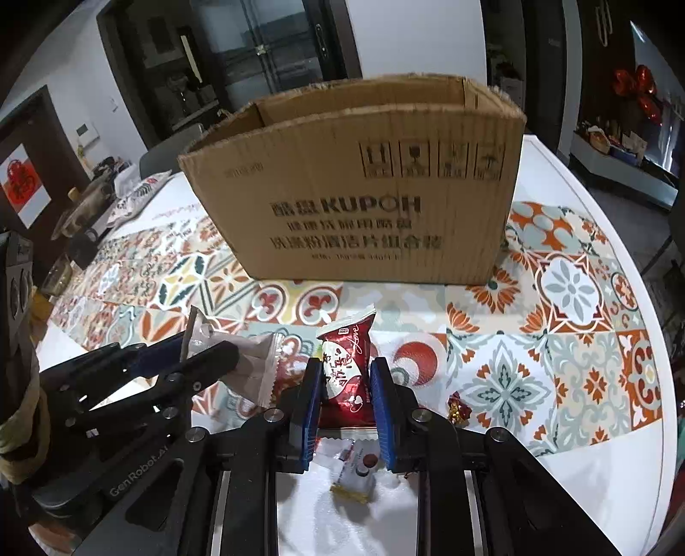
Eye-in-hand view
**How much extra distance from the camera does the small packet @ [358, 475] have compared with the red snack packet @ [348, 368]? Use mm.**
The depth of the small packet @ [358, 475] minus the depth of the red snack packet @ [348, 368] comes out to 30mm.

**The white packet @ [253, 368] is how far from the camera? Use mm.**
From where the picture was taken, the white packet @ [253, 368] is about 154mm away.

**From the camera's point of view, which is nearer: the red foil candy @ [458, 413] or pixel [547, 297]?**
Of the red foil candy @ [458, 413] and pixel [547, 297], the shallower in depth is the red foil candy @ [458, 413].

